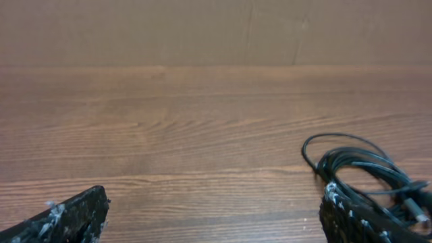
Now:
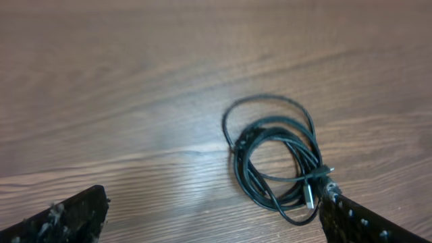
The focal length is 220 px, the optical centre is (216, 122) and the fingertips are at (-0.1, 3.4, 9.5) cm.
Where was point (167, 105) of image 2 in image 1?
[255, 140]
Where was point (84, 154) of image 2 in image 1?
[193, 166]
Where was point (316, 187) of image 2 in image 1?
[420, 199]
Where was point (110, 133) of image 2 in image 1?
[214, 154]
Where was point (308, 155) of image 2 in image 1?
[396, 174]
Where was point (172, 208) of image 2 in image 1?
[269, 212]
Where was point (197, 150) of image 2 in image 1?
[285, 169]
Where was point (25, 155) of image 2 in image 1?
[153, 163]
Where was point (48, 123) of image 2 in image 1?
[171, 146]
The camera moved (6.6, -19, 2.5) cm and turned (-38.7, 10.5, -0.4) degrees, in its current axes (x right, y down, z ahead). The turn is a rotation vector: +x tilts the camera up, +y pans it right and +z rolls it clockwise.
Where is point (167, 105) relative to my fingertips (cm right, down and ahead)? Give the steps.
In image 1: (255, 140)
Lens distortion: small
Corrected for the turn = (255, 140) rotated by (38.7, -10.5, 0.4) degrees = (217, -26)
Disparity in y = -26 - 105 = -131 px
Pixels from centre = -26 - 122 = -148 px
Depth = (focal length · move down - pixels from centre · move ahead) / disparity = (220 · (-19) - (-148) · 2.5) / (-131) = (-4180 - (-370)) / (-131) = -3810 / (-131) = 29.1 cm
Right of the camera = (x - centre x) · depth / focal length = (167 - 216) · 29.1 / 220 = -6.5 cm
Down from the camera = (y - centre y) · depth / focal length = (105 - 122) · 29.1 / 220 = -2.2 cm
From the fingertips = (right, down, depth) - fingertips = (-6.5, -2.2, 29.1) - (-0.1, 3.4, 9.5) = (-6.4, -5.6, 19.6) cm
Would closing now pinch that exact spot? no
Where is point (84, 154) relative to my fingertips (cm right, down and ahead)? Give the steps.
In image 1: (193, 166)
Lens distortion: small
Corrected for the turn = (193, 166) rotated by (38.7, -10.5, 0.4) degrees = (145, 6)
Disparity in y = 6 - 154 = -148 px
Pixels from centre = 6 - 122 = -116 px
Depth = (focal length · move down - pixels from centre · move ahead) / disparity = (220 · (-19) - (-116) · 2.5) / (-148) = (-4180 - (-290)) / (-148) = -3890 / (-148) = 26.3 cm
Right of the camera ≈ -16.0 cm
Down from the camera ≈ 4.0 cm
From the fingertips = (right, down, depth) - fingertips = (-16.0, 4.0, 26.3) - (-0.1, 3.4, 9.5) = (-15.9, 0.6, 16.8) cm
Would closing now pinch that exact spot? no
